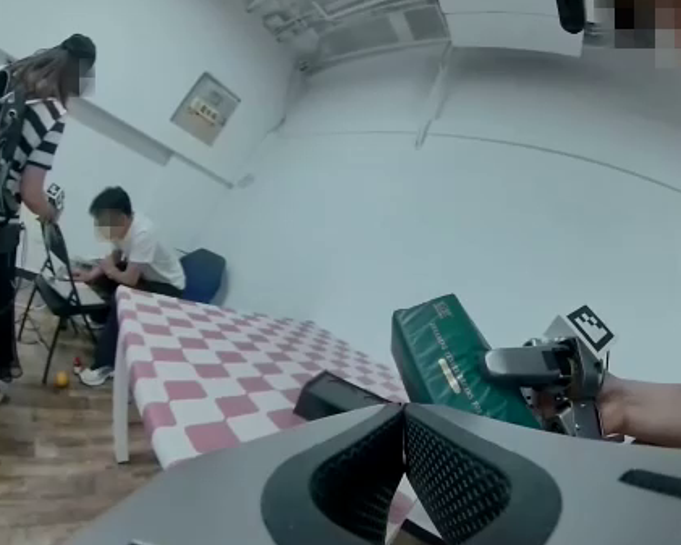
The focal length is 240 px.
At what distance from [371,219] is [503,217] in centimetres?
74.4

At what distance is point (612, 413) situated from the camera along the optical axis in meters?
0.128

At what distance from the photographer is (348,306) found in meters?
1.374

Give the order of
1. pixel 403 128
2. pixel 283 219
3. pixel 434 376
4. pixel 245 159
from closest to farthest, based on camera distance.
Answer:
pixel 434 376 < pixel 403 128 < pixel 283 219 < pixel 245 159

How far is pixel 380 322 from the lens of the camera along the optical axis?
1.240 m

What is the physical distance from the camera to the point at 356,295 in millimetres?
1361

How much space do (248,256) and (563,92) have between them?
255.6cm

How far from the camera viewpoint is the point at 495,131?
111.8 centimetres

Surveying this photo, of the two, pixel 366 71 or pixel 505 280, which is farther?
pixel 366 71

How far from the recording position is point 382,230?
1.368 m

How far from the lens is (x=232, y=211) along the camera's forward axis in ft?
7.884

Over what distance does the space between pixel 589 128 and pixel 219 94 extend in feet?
9.565

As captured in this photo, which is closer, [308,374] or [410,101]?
[308,374]

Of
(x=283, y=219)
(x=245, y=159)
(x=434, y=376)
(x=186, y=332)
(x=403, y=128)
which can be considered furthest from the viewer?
(x=245, y=159)

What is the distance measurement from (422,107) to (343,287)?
1.339m

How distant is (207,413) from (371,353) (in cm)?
92.2

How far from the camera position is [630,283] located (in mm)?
591

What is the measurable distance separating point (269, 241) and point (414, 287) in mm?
1221

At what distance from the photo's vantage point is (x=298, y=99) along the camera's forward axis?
240.1cm

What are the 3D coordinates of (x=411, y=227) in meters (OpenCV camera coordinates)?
(0.377, -0.250, 1.270)

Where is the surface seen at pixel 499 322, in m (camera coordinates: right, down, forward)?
(0.687, 0.224, 0.910)

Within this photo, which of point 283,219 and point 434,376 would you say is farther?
point 283,219

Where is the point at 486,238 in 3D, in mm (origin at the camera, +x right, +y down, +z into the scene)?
(687, -171, 1025)
